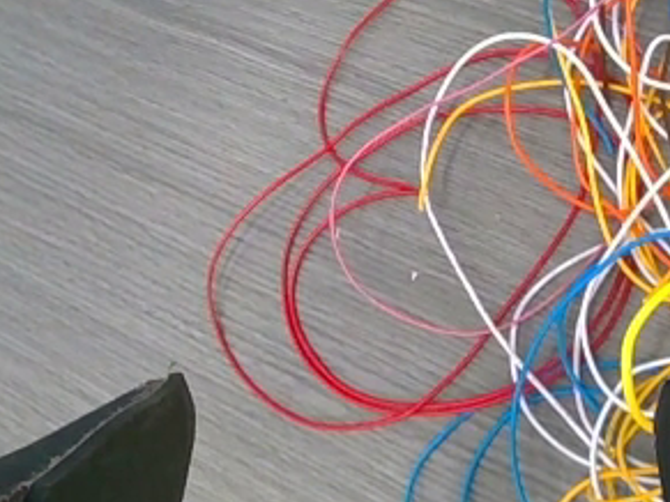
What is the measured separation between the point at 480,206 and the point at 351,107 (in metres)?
0.07

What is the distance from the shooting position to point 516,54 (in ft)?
1.07

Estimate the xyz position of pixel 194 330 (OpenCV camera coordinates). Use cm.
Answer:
(-5.3, 3.1, 35.2)

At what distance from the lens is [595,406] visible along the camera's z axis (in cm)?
27.3

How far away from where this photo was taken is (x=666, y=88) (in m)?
0.27

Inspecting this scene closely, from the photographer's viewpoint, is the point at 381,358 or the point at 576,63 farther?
the point at 381,358

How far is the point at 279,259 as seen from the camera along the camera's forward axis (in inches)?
13.59

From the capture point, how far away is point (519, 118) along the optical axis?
0.32 meters

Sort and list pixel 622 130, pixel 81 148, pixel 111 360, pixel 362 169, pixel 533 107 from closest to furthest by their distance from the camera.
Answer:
pixel 622 130, pixel 533 107, pixel 362 169, pixel 111 360, pixel 81 148

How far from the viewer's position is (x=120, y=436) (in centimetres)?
12.0

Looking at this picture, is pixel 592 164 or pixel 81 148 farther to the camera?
pixel 81 148

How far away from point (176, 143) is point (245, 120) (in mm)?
31

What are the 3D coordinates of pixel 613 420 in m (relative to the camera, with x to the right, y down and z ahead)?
(0.087, 0.053, 0.273)

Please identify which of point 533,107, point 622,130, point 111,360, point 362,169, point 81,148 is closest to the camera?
point 622,130

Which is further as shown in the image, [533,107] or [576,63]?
[533,107]

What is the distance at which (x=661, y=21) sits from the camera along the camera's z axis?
1.011 ft

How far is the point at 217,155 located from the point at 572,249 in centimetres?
14.7

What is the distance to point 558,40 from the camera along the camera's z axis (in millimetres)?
318

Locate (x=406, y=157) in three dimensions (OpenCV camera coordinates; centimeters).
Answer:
(2.7, -3.4, 33.5)

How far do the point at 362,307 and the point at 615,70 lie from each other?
4.82 inches

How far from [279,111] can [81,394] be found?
0.445 feet

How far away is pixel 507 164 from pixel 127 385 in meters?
0.17

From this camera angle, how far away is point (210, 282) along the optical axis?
1.155 feet
